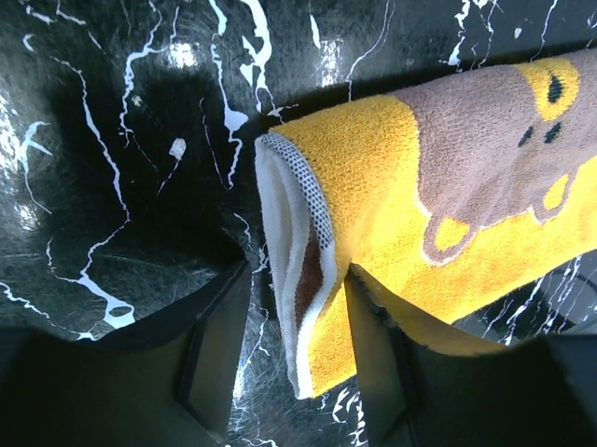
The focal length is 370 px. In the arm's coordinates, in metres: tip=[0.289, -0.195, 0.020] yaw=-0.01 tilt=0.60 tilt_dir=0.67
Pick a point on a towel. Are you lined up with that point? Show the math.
Towel: pixel (452, 183)
Where the gripper would land, going straight down: (295, 274)
Offset right in the picture ≈ 0.066 m
Offset up in the picture ≈ 0.033 m
Picture right, in the arm's axes = (cos(yaw), sin(yaw)) = (cos(-0.01), sin(-0.01)) = (1.000, -0.010)
Picture up, in the arm's axes = (-sin(yaw), cos(yaw)) = (0.010, 1.000)
Move = offset right · picture right + offset up · picture up = 0.066 · (1.000, -0.010) + 0.033 · (0.010, 1.000) = (0.066, 0.032) m
Goal = tip + move = (0.289, -0.195) + (0.066, 0.032) = (0.355, -0.163) m
Distance to move = √(0.066² + 0.032²) = 0.073 m
Lined up (within 0.02 m)? 0.073 ≥ 0.02, so no
